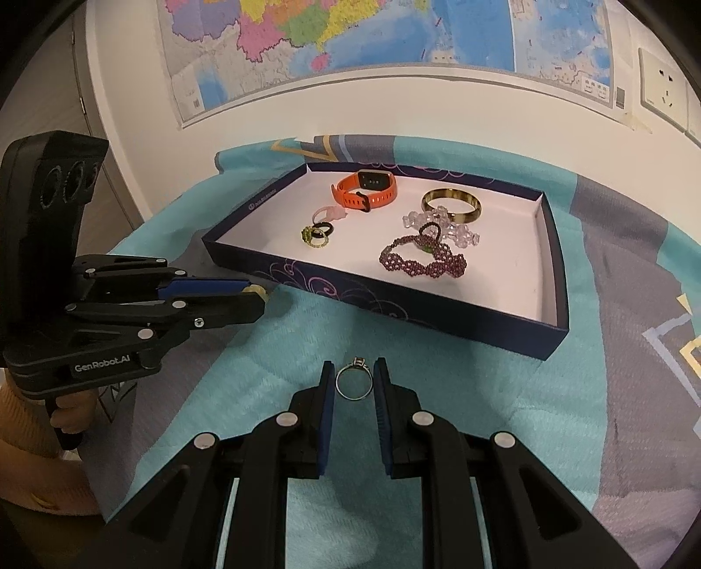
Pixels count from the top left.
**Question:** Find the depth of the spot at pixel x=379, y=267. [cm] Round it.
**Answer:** about 20 cm

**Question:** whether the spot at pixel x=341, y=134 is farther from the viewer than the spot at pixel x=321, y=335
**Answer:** yes

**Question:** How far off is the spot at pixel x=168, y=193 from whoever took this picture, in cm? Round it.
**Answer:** about 81 cm

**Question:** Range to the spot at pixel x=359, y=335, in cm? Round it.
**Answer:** about 17 cm

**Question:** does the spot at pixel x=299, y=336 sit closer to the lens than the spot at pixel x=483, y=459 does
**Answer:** no

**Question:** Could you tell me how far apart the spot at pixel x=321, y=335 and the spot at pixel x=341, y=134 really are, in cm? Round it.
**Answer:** about 35 cm

